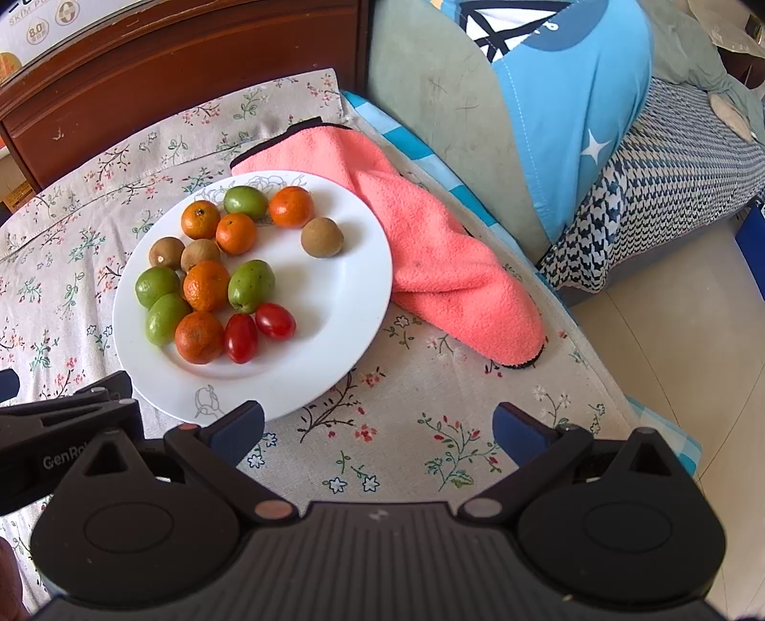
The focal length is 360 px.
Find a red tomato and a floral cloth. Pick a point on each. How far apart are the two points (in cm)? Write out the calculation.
Red tomato: pixel (275, 320), depth ≈ 20.1 cm
Floral cloth: pixel (402, 428), depth ≈ 20.3 cm
Offset across the image ≈ 9.7 cm
Depth offset = 20.3 - 20.1 = 0.2 cm
Total distance = sqrt(offset across the image^2 + depth offset^2) = sqrt(9.7^2 + 0.2^2) = 9.7 cm
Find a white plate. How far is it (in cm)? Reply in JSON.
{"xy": [335, 298], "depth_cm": 22.3}
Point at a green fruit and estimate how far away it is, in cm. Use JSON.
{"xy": [251, 285], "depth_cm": 20.3}
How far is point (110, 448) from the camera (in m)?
0.066
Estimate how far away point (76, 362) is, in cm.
20.1
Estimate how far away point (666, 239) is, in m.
0.531
